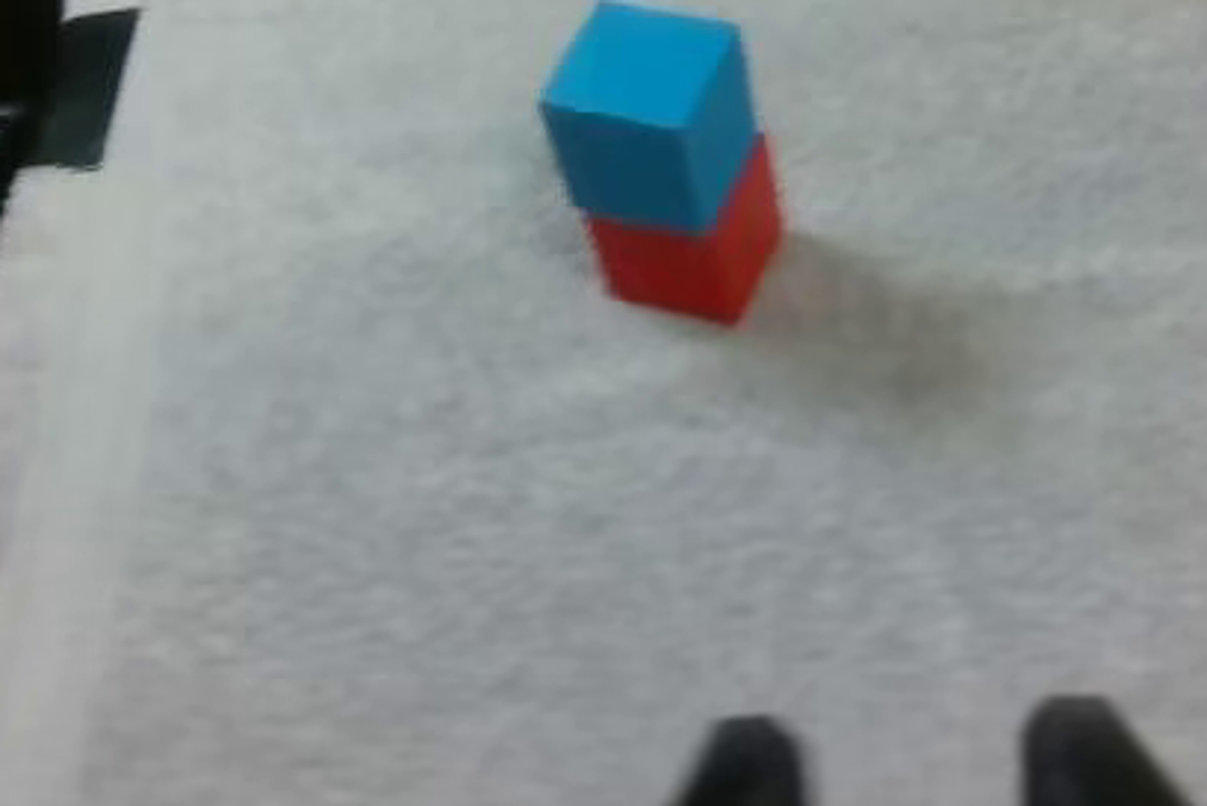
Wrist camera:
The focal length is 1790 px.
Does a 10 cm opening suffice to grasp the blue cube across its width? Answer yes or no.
yes
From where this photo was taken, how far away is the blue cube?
approximately 42.8 cm
